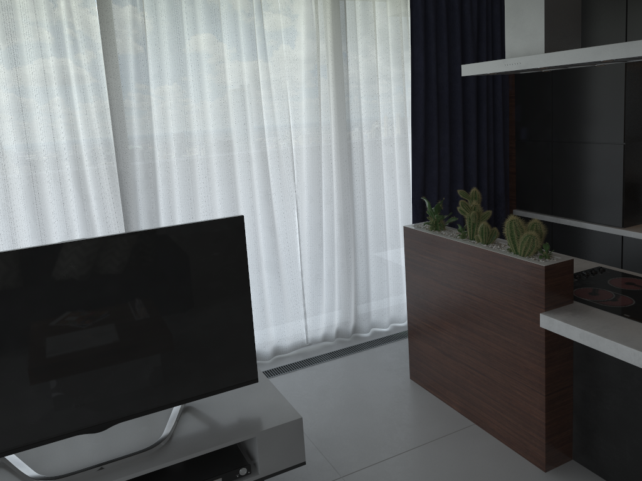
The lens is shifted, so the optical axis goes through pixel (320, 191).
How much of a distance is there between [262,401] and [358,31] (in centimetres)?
257

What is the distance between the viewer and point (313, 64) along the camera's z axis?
3.63 metres

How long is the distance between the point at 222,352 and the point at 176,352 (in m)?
0.18

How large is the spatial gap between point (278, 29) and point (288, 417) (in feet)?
7.78

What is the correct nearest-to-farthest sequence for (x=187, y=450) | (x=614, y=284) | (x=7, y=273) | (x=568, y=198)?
(x=7, y=273) < (x=187, y=450) < (x=614, y=284) < (x=568, y=198)

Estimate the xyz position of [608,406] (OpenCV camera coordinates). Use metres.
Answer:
(1.22, 0.91, 2.35)

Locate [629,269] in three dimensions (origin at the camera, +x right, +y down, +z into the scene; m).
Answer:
(2.04, 0.52, 3.66)

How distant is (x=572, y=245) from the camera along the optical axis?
404 cm

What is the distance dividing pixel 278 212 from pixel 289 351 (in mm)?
978

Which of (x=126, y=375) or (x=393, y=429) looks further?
(x=393, y=429)

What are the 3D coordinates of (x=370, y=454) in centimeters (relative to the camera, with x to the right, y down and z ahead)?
(24, 128, 270)

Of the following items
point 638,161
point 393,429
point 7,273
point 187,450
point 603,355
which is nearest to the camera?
point 7,273

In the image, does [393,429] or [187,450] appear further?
[393,429]

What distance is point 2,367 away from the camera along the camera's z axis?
1.85m

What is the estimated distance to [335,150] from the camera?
3.87 metres

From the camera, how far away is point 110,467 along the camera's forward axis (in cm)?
192

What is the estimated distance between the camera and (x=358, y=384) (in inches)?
133

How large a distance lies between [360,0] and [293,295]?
2.09 metres

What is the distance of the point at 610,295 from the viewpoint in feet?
8.18

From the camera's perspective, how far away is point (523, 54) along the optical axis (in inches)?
107

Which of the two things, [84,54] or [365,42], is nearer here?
[84,54]

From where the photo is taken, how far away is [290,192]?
371 centimetres

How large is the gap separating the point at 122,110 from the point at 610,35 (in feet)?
10.1
